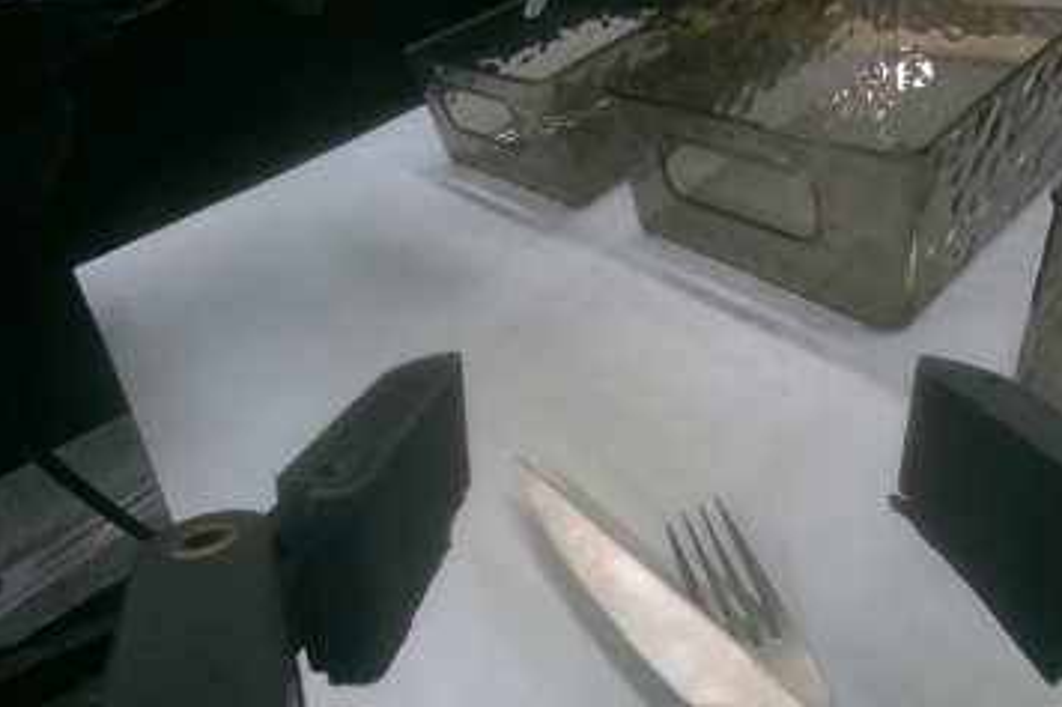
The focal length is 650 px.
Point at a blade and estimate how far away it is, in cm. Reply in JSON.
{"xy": [702, 663], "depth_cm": 16.5}
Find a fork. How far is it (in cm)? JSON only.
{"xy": [750, 613], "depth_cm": 18.2}
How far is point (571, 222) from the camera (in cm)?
36.3
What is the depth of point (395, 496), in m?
0.073
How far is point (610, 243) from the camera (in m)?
0.340
